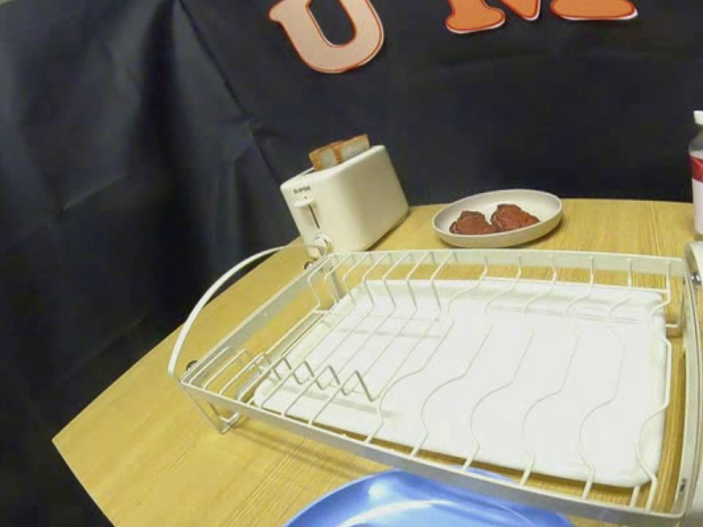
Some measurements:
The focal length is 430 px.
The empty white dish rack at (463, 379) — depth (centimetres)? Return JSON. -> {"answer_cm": 32.4}
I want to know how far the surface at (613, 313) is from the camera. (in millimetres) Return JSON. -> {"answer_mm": 323}
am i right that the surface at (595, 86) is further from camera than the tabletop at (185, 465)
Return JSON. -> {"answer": true}
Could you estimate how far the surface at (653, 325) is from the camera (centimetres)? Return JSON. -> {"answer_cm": 29.0}
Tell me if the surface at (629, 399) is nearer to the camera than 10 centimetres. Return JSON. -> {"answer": false}
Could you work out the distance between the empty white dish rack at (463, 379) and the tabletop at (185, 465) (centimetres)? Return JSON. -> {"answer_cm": 26.8}
